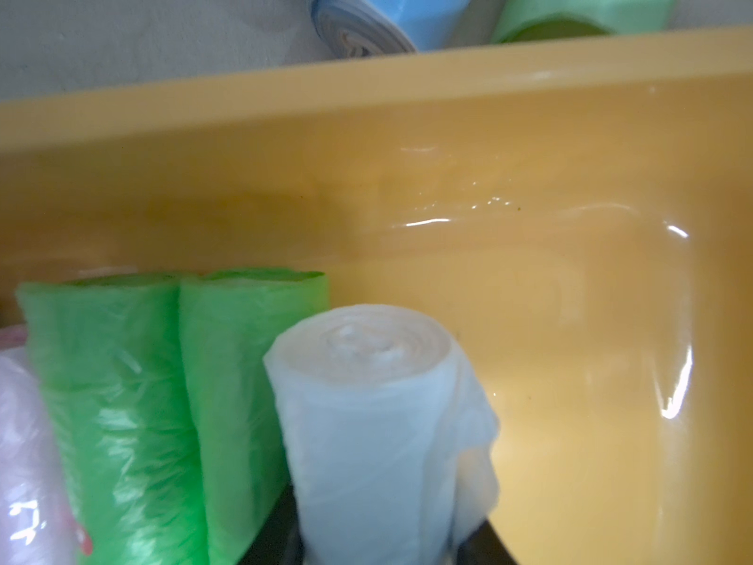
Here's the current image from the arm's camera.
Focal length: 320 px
Query: If someone named the wrong side of the blue roll at (x=362, y=28) for the light green roll at (x=576, y=20) from the camera's view, which side would a correction say: left or right? Return JSON.
Result: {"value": "right"}
Query: Seen from the camera, does reaching the blue roll at (x=362, y=28) from its left put the hand between the light green roll at (x=576, y=20) and the blue roll at (x=362, y=28)? Return JSON.
Result: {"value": "no"}
